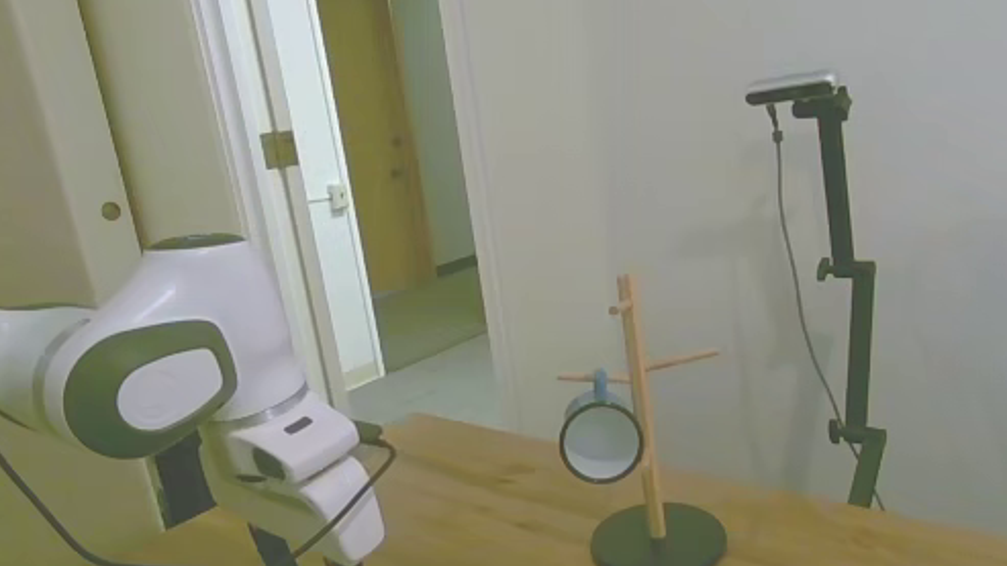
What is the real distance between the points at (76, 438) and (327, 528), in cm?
18.1
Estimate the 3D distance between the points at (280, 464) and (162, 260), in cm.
16.5
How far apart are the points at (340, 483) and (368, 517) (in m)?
0.037
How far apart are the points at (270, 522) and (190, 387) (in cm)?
17.6
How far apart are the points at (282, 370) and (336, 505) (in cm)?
11.0
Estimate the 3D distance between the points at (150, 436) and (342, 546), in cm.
15.9
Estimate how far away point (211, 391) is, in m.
0.547
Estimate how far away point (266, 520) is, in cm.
66.7
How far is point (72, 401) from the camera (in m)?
0.500
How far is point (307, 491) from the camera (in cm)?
58.4
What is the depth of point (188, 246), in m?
0.566
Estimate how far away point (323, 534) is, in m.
0.610
